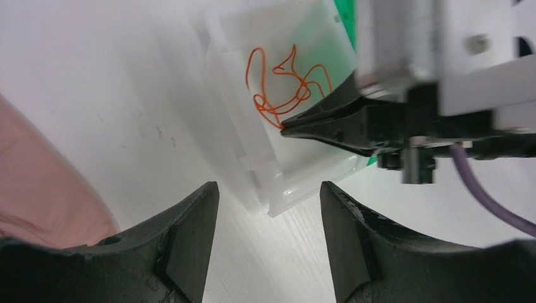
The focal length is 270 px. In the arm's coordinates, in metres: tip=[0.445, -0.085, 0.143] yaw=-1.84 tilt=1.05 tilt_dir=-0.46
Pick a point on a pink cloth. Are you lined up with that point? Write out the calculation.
Pink cloth: at (54, 214)
Where the gripper would land if it went straight down: (228, 187)
Offset right in the image ≈ -0.136 m
Offset up in the image ≈ -0.020 m
Image right, in the arm's axes = (cos(yaw), sin(yaw)) = (cos(-1.84), sin(-1.84)) = (-0.266, -0.964)
Image up, in the arm's axes = (-sin(yaw), cos(yaw)) = (0.964, -0.266)
Move = offset right * image right + offset up * image up = -0.136 * (-0.266, -0.964) + (-0.020) * (0.964, -0.266) = (0.017, 0.136) m
Goal = tip + move = (0.445, -0.085) + (0.017, 0.136) = (0.462, 0.051) m
Distance to move = sqrt(0.017^2 + 0.136^2) = 0.137 m
Lined up (within 0.02 m)? 0.137 >= 0.02, so no
